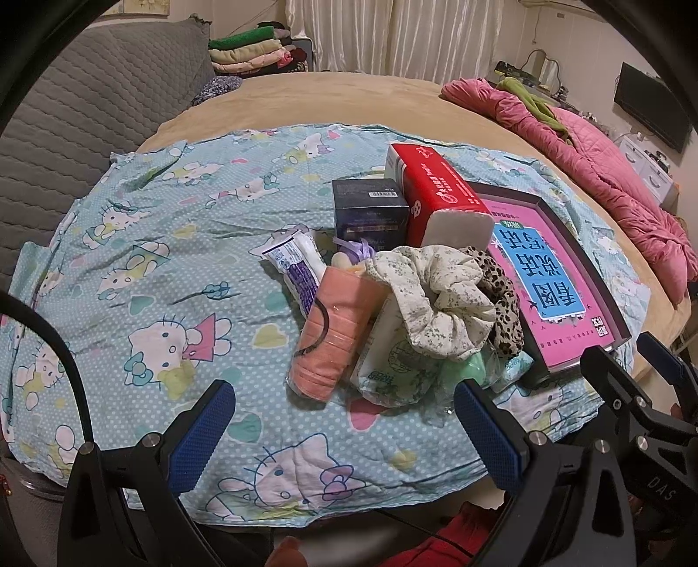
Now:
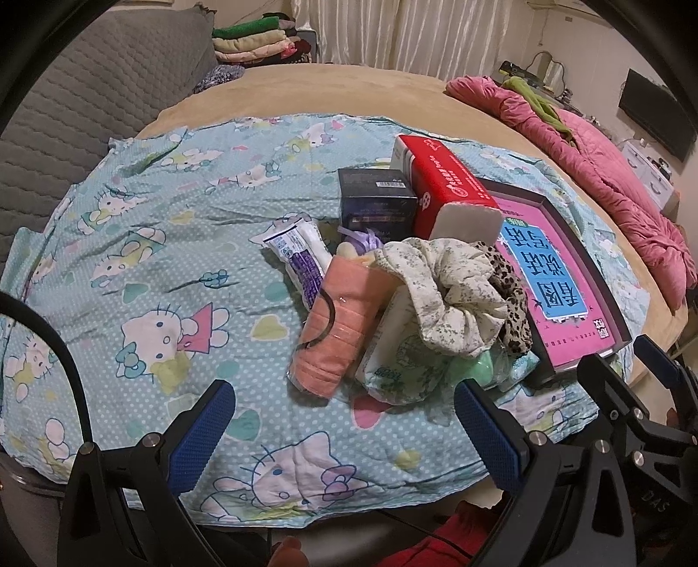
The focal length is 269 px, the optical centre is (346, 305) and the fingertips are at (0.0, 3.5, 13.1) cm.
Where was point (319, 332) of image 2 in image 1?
[314, 339]
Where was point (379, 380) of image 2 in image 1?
[372, 383]
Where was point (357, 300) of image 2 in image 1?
[350, 308]
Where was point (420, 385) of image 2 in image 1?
[413, 387]
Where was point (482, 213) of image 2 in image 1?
[472, 218]
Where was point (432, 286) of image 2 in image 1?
[419, 293]
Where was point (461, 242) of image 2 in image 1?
[450, 248]
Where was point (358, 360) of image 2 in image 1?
[353, 365]
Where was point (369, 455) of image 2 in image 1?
[366, 455]
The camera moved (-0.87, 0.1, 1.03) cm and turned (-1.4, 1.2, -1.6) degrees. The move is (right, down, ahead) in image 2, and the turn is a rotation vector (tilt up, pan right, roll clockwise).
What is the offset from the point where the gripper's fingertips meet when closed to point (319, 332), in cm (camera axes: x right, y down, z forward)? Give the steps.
Same point in image 1: (314, 339)
Lens distortion: too large to triangulate
Depth by eye: about 17.8 cm
Right of the camera = (x - centre x) * depth / focal length = (319 - 346) * 17.8 / 269 = -1.8 cm
Down from the camera = (y - centre y) * depth / focal length = (332 - 305) * 17.8 / 269 = 1.8 cm
Offset = (right, down, depth) - fingertips = (-1.8, 1.8, 17.8) - (0.0, 3.5, 13.1) = (-1.8, -1.7, 4.7) cm
Between the fingers? no
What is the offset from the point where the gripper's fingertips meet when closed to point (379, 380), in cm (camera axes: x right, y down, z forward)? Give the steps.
Same point in image 1: (372, 383)
Lens distortion: small
Without the rotation = (372, 383) rotated by (1.4, -1.2, 1.6) degrees = (364, 376)
Disparity in x = 364 - 379 = -15 px
Pixels from centre = 364 - 346 = 18 px
Depth = (focal length * move right - pixels from centre * move ahead) / disparity = (269 * (-0.87) - 18 * 1.03) / (-15) = (-234.03 - 18.54) / (-15) = -252.57 / (-15) = 16.8 cm
Right of the camera: about 2.1 cm
Down from the camera: about 4.9 cm
Offset = (right, down, depth) - fingertips = (2.1, 4.9, 16.8) - (0.0, 3.5, 13.1) = (2.1, 1.4, 3.7) cm
Between the fingers? no
